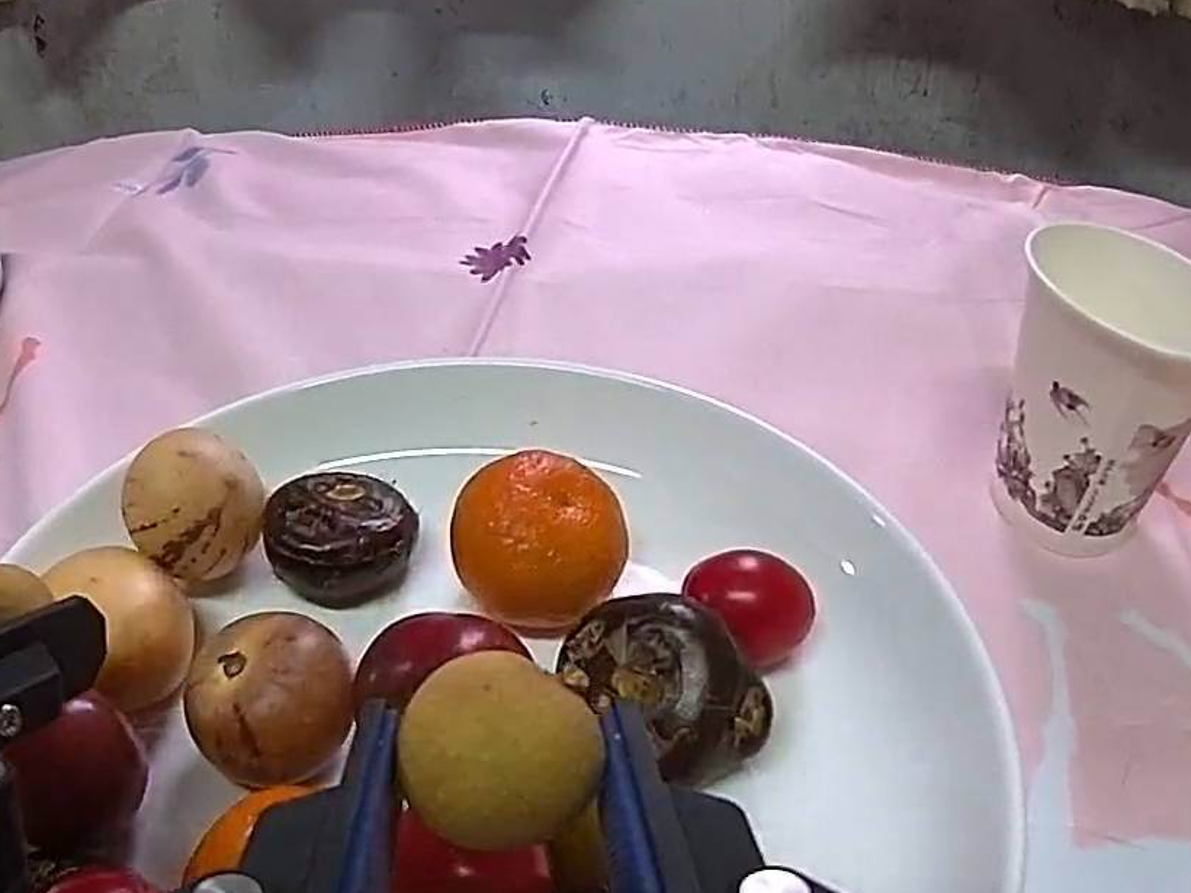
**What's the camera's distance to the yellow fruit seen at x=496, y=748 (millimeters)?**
105 millimeters

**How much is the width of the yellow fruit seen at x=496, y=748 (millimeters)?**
26 millimeters

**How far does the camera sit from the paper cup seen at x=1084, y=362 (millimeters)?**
194 millimeters

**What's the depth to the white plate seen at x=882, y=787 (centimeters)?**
18 centimeters

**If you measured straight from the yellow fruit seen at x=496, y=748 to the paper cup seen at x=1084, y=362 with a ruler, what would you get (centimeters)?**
19 centimeters

